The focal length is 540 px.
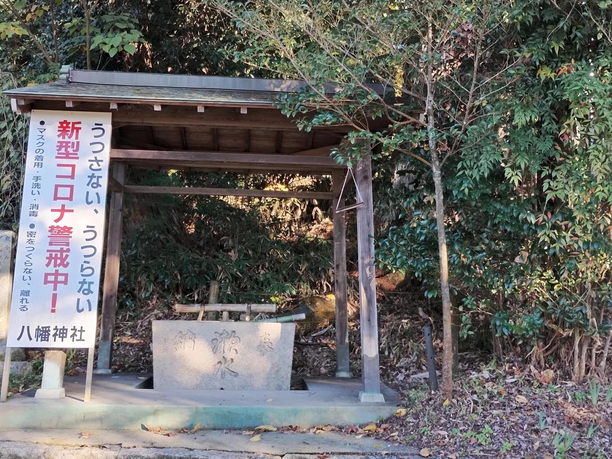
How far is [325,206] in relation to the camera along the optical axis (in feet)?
36.5

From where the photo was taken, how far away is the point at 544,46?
544 cm

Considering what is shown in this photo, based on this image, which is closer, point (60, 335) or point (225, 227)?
point (60, 335)

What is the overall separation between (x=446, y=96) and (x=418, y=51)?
87cm

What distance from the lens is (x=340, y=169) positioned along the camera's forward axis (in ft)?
23.4

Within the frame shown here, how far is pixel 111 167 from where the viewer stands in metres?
7.08

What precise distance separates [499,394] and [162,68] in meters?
7.63

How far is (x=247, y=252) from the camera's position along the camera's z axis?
9.87 meters

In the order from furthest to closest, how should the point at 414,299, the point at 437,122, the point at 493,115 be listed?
the point at 414,299 > the point at 437,122 > the point at 493,115

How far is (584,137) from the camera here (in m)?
5.18

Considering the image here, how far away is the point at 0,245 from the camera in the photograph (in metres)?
7.75

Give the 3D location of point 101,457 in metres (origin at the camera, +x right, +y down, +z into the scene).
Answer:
(-1.73, 1.93, 4.50)

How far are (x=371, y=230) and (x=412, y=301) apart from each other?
4.04m

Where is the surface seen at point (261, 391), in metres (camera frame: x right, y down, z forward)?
(-0.50, 1.83, 6.06)

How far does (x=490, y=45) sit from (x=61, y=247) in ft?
16.0

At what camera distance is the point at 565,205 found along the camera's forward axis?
18.0ft

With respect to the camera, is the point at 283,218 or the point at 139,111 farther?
the point at 283,218

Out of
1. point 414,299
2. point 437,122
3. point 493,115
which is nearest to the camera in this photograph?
point 493,115

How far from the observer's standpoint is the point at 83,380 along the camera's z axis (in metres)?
6.56

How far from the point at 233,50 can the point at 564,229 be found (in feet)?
14.1

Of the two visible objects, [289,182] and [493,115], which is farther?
[289,182]

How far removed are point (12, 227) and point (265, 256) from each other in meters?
4.16

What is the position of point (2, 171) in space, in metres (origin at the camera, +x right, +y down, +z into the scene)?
(-4.11, -0.79, 7.22)
